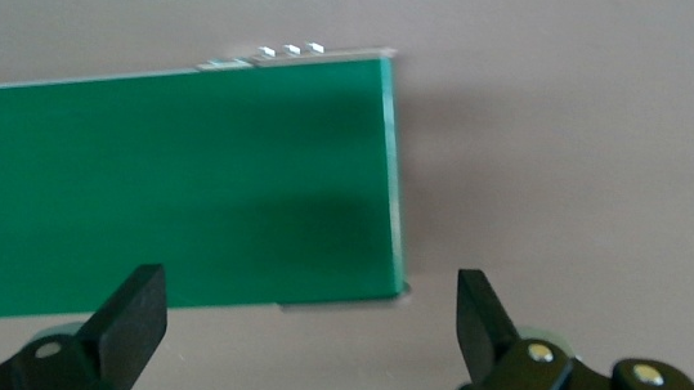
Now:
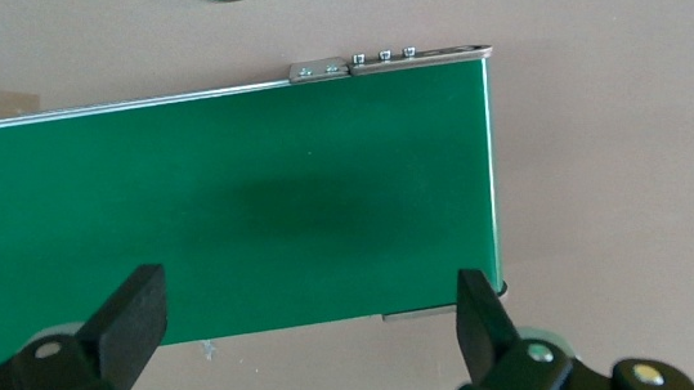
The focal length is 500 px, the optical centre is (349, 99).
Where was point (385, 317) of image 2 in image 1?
[283, 306]
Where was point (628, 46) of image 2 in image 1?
[558, 62]
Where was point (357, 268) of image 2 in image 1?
[255, 255]
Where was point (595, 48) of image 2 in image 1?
[524, 61]
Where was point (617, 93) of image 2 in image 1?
[546, 108]
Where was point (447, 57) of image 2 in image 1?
[348, 55]
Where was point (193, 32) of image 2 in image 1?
[135, 23]
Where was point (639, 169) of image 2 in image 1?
[569, 187]
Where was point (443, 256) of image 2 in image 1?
[340, 252]
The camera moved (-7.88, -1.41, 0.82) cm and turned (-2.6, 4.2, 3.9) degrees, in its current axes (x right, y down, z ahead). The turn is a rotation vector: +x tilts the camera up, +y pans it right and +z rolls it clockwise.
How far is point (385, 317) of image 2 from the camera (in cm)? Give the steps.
Match in image 1: (283, 306)
Lens distortion: small
Without the rotation = (283, 306) rotated by (2.6, -4.2, -3.9) degrees = (260, 287)
Shift in x = 260 − 385 = -125 px
Pixels from centre = 260 − 349 = -89 px
Depth = (focal length × move right − pixels from centre × move ahead) ÷ shift = (500 × (-7.88) − (-89) × 0.82) ÷ (-125) = (-3940 − (-72.98)) ÷ (-125) = -3867.02 ÷ (-125) = 30.9 cm
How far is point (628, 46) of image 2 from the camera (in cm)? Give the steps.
Match in image 1: (558, 62)
Lens distortion: small
Without the rotation = (558, 62) rotated by (2.6, -4.2, -3.9) degrees = (513, 28)
Shift in x = 513 − 628 = -115 px
Pixels from centre = 513 − 349 = 164 px
Depth = (focal length × move right − pixels from centre × move ahead) ÷ shift = (500 × (-7.88) − 164 × 0.82) ÷ (-115) = (-3940 − 134.48) ÷ (-115) = -4074.48 ÷ (-115) = 35.4 cm
